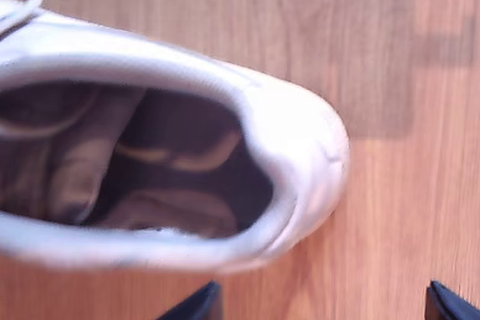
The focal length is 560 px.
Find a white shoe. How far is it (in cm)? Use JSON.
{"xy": [79, 145], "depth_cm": 21.7}
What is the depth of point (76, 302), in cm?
28.8
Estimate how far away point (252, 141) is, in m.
0.175
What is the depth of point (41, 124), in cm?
20.3
